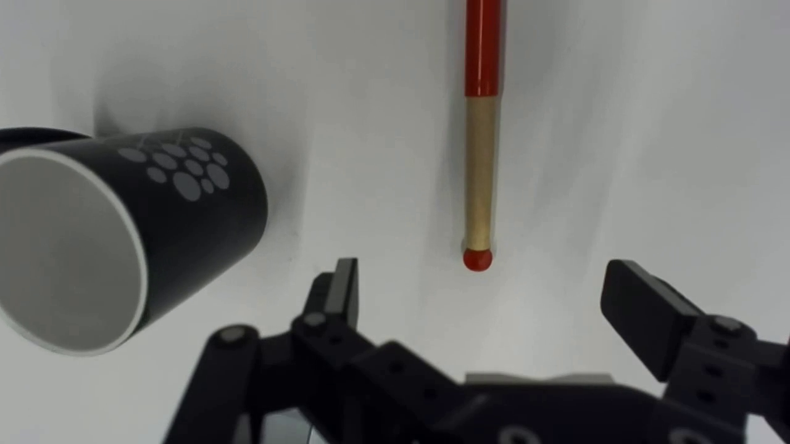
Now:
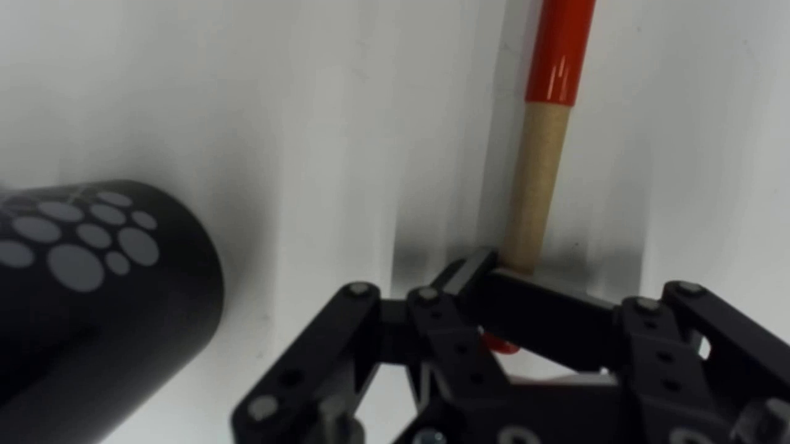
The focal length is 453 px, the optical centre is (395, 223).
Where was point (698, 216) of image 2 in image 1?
[601, 187]
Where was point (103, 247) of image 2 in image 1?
[199, 175]
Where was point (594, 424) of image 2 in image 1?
on the gripper
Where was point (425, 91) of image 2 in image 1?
[417, 81]
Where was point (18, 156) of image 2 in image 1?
[127, 103]
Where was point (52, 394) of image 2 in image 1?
[179, 256]
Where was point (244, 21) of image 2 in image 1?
[292, 19]
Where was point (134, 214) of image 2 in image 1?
[214, 155]
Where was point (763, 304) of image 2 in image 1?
[640, 252]
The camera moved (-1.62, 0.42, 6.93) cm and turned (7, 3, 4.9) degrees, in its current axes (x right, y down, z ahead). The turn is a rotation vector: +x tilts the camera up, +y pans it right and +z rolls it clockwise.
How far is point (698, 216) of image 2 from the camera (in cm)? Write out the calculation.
Match in image 1: (601, 187)
Lens distortion: small
Corrected for the turn = (601, 187) rotated by (-7, -3, -4.9) degrees = (571, 227)
Parallax in x = 571 - 698 = -127 px
Pixels from centre = 571 - 395 = 176 px
Depth = (focal length * move right - pixels from centre * move ahead) / parallax = (453 * (-1.62) - 176 * 6.93) / (-127) = (-733.86 - 1219.68) / (-127) = -1953.54 / (-127) = 15.4 cm
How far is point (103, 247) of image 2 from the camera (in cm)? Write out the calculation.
Match in image 1: (199, 175)
Lens distortion: small
Corrected for the turn = (199, 175) rotated by (-7, -3, -4.9) degrees = (170, 248)
Parallax in x = 170 - 103 = 67 px
Pixels from centre = 170 - 395 = -225 px
Depth = (focal length * move right - pixels from centre * move ahead) / parallax = (453 * (-1.62) - (-225) * 6.93) / 67 = (-733.86 - (-1559.25)) / 67 = 825.39 / 67 = 12.3 cm
